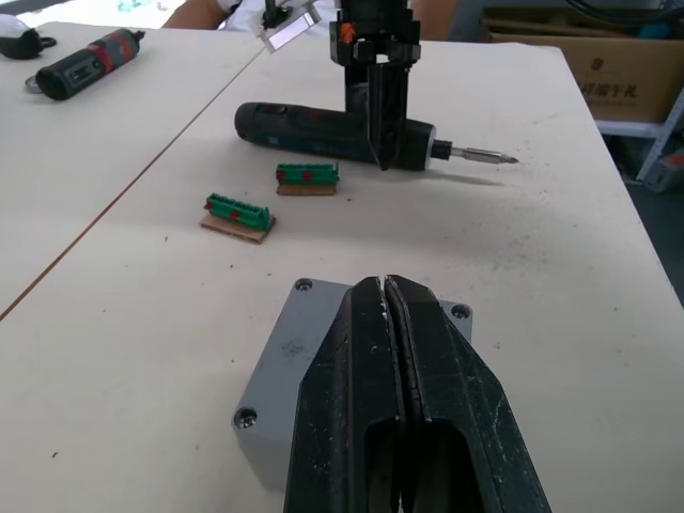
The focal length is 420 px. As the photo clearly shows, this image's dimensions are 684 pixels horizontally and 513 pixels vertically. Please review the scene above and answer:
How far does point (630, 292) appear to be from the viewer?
0.252 metres

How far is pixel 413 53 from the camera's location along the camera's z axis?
0.944ft

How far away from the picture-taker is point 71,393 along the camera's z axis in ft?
0.672

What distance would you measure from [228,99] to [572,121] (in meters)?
0.355

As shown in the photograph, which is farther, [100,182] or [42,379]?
[100,182]

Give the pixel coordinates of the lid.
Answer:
(322, 326)

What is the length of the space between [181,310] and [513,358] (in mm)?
184

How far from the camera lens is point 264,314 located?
9.43 inches

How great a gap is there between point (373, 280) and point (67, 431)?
0.184 meters

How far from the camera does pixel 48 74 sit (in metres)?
0.425

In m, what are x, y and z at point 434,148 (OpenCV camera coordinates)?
(0.073, -0.084, 0.332)

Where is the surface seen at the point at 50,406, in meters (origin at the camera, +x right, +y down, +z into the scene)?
(-0.140, 0.073, 0.200)

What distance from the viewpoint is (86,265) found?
26.9 centimetres

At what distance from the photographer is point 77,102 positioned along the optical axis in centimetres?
44.6

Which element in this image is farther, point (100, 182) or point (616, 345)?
point (100, 182)

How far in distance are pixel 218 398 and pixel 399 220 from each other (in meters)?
0.168

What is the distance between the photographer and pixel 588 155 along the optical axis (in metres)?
0.371
